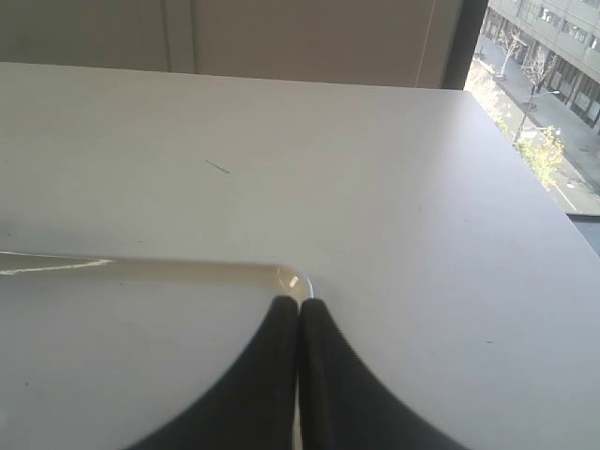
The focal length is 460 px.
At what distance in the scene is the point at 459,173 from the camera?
0.50m

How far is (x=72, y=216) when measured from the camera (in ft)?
1.33

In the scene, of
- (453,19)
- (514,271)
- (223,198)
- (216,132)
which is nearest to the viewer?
(514,271)

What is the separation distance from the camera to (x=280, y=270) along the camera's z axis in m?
0.36

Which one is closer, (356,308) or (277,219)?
(356,308)

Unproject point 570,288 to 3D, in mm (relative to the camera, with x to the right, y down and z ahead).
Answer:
(206, 63, 355)

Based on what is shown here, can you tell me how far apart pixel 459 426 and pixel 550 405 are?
0.194ft

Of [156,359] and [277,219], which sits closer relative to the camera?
[156,359]

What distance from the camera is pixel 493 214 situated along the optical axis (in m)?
0.43

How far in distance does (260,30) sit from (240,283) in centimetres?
53.6

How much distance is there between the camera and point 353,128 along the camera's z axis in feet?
1.90

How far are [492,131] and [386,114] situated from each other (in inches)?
5.29

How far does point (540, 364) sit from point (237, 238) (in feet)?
0.78

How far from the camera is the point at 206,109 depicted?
612mm

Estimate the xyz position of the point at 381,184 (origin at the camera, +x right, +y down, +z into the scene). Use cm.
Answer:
(8.4, -2.1, 47.1)

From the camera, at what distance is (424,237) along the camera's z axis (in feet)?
1.31

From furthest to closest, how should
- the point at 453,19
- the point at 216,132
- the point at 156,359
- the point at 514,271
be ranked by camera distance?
the point at 453,19, the point at 216,132, the point at 514,271, the point at 156,359

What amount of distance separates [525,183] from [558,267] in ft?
0.45

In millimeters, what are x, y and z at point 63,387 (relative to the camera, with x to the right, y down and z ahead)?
(-136, 106, 269)

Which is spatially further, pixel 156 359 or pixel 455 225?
pixel 455 225

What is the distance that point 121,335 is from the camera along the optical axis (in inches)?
11.88

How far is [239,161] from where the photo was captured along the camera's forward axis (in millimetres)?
498

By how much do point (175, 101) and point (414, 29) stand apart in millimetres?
426
